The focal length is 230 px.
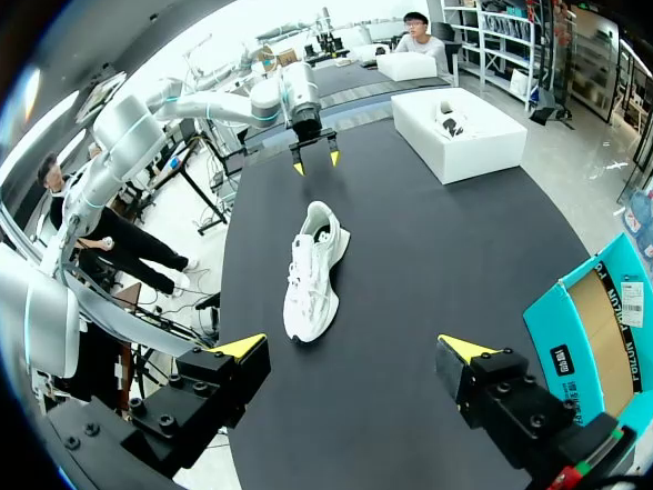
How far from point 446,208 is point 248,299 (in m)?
0.552

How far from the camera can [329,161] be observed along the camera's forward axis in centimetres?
78.8

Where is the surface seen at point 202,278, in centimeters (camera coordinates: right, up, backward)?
(-109.3, -27.7, -182.9)

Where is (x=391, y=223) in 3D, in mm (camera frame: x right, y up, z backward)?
(157, 52, -551)

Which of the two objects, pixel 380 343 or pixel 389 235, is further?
pixel 389 235

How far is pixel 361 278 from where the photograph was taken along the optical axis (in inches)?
19.50

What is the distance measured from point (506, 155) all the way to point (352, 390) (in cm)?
72.3

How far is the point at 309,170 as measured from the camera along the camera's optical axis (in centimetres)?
79.1

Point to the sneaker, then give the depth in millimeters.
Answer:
[313,271], 426 millimeters

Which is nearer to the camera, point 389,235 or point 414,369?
point 414,369

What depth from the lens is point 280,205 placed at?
2.397 feet

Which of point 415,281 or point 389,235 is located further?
point 389,235

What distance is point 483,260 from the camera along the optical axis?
419 mm

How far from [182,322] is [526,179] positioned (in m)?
2.332

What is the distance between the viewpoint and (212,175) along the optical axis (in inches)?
116.37

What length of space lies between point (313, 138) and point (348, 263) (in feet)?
1.167

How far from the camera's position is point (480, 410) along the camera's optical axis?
0.052 m

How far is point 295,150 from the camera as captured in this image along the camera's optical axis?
2.010 feet
